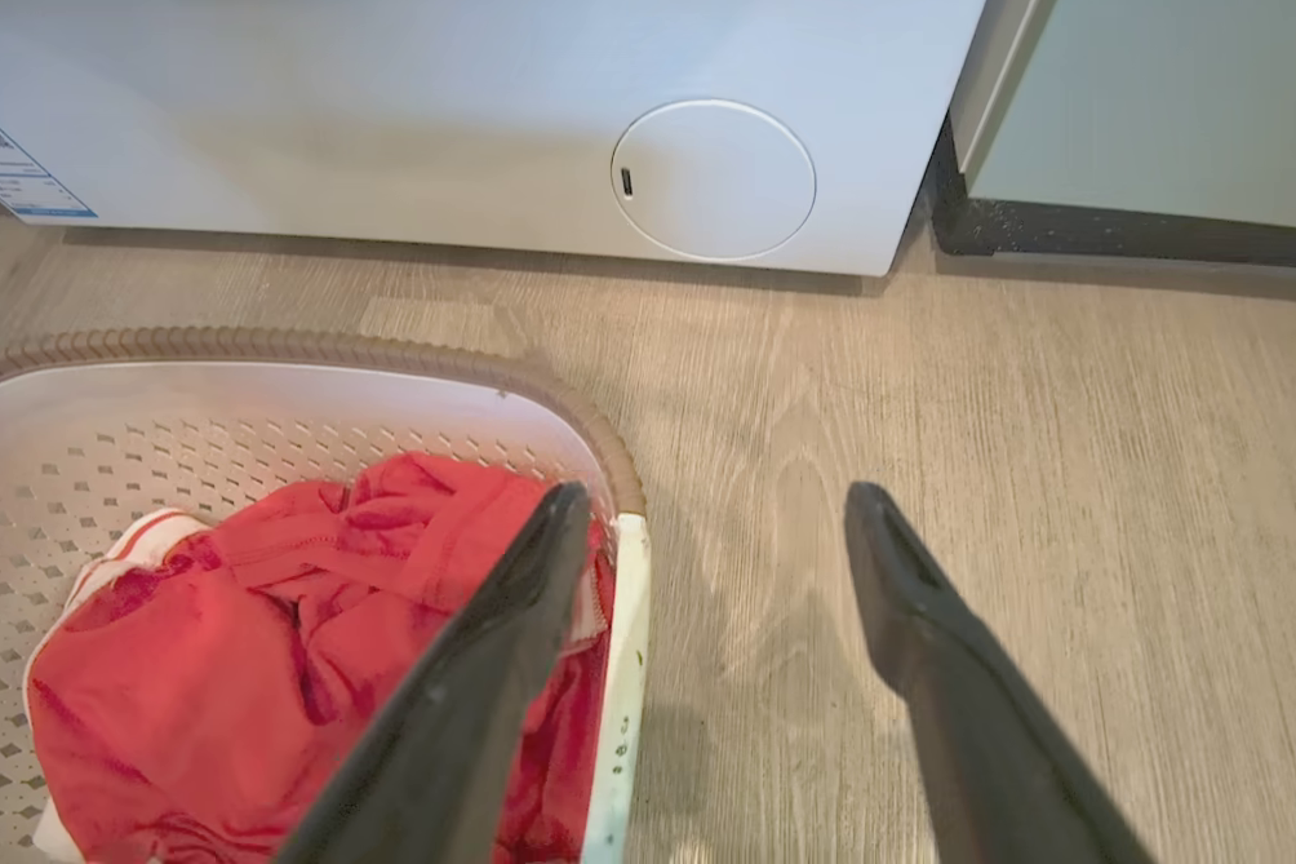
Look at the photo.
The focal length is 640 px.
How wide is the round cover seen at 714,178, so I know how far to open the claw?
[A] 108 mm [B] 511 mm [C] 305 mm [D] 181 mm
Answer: A
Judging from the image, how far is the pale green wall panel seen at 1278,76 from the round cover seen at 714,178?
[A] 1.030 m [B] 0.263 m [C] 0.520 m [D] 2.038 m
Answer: B
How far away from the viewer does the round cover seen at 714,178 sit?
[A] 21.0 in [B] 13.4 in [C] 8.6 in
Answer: B
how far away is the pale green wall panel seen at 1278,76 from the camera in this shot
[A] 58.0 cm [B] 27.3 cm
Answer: B
